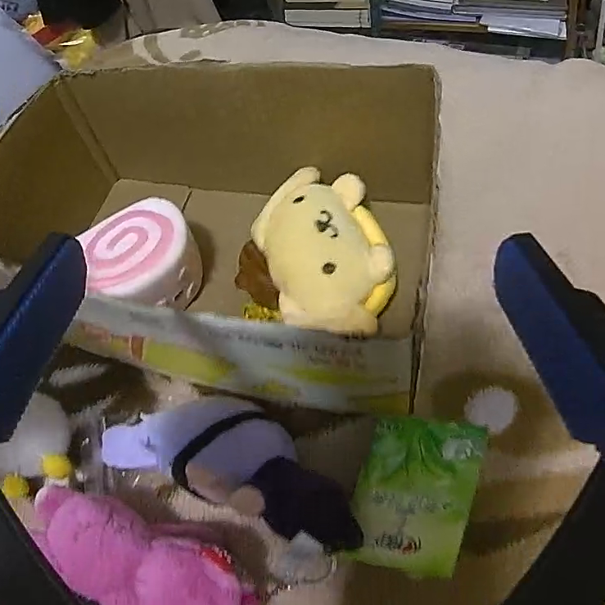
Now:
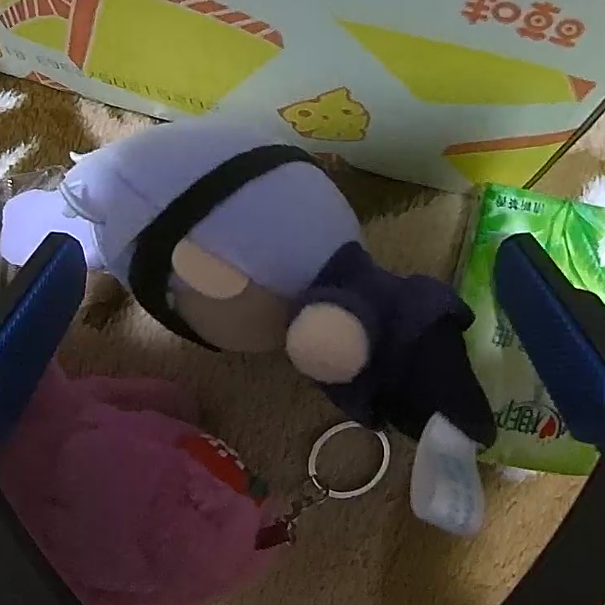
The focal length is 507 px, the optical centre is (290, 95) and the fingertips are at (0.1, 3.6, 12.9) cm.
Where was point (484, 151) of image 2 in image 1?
[368, 399]
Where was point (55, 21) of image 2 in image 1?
[120, 343]
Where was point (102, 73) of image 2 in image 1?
[153, 363]
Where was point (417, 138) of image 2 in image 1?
[327, 397]
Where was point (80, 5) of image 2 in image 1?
[135, 341]
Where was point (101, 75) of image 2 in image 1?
[152, 364]
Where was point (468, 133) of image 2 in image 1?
[351, 395]
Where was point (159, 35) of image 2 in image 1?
[179, 357]
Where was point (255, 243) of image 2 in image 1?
[224, 460]
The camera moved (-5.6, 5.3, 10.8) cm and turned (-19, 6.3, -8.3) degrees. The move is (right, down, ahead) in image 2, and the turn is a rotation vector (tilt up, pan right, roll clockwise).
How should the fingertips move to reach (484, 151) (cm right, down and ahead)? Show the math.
In image 1: (368, 399)
Lens distortion: significant, but it mostly cancels in the depth
Corrected for the turn = (368, 399) rotated by (19, -6.3, 8.3) degrees = (278, 204)
Parallax in x = 278 - 484 = -206 px
Pixels from centre = 278 - 290 = -12 px
Depth = (focal length * move right - pixels from centre * move ahead) / parallax = (507 * (-5.6) - (-12) * 10.8) / (-206) = (-2839.2 - (-129.6)) / (-206) = -2709.6 / (-206) = 13.2 cm
Right of the camera ~ 5.3 cm
Down from the camera ~ 1.5 cm
From the fingertips = (right, down, depth) - fingertips = (5.3, 1.5, 13.2) - (0.1, 3.6, 12.9) = (5.2, -2.1, 0.3) cm
Between the fingers? no
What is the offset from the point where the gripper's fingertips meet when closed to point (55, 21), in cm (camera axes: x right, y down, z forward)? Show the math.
In image 1: (120, 343)
Lens distortion: too large to triangulate
Depth by eye ~ 13.2 cm
Right of the camera ~ -6.7 cm
Down from the camera ~ -2.1 cm
From the fingertips = (right, down, depth) - fingertips = (-6.7, -2.1, 13.2) - (0.1, 3.6, 12.9) = (-6.8, -5.7, 0.3) cm
Between the fingers? no
